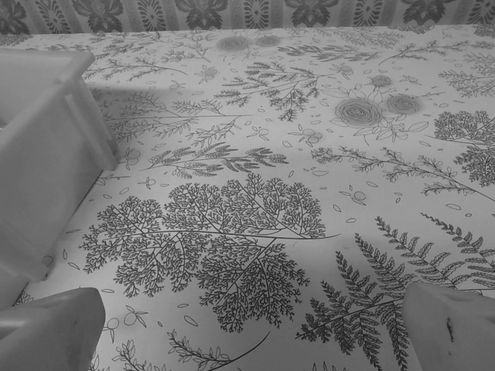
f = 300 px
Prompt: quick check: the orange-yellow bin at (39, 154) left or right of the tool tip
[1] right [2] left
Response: 2

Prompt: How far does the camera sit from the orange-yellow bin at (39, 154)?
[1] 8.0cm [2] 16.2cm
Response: 2

